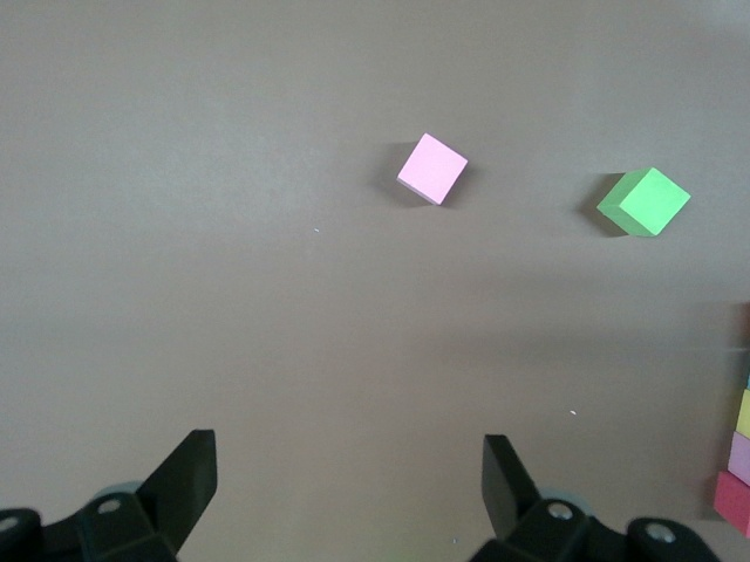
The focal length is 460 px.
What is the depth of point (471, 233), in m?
0.60
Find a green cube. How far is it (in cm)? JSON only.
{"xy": [643, 201], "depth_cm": 53.3}
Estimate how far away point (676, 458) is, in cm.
64.4
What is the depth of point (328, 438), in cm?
64.7
